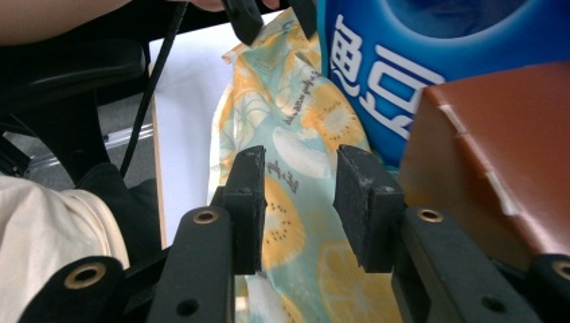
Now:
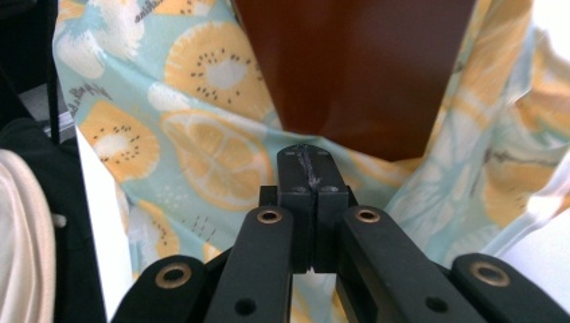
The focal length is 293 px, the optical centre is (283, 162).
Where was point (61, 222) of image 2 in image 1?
hidden
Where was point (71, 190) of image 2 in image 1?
[145, 245]
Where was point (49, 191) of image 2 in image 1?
[127, 243]
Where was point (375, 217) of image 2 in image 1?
on the gripper
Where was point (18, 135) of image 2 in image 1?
[104, 180]
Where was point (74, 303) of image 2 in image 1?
out of view
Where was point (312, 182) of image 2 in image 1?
on the gripper
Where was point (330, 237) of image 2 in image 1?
on the gripper
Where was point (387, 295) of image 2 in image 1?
on the gripper
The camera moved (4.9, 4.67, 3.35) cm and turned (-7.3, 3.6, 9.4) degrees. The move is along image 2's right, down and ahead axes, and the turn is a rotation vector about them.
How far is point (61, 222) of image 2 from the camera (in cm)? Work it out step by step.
Same point in image 1: hidden, so can't triangulate
Estimated depth: about 24.7 cm
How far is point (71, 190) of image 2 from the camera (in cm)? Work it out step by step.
Same point in image 1: (145, 245)
Lens distortion: small
With the camera's turn undone = (145, 245) rotated by (7.3, -3.6, -9.4) degrees = (139, 231)
Disparity in x = 139 - 71 = 68 px
Pixels from centre = 139 - 283 = -144 px
Depth = (focal length * move right - pixels from centre * move ahead) / disparity = (293 * 4.9 - (-144) * 3.35) / 68 = (1435.7 - (-482.4)) / 68 = 1918.1 / 68 = 28.2 cm
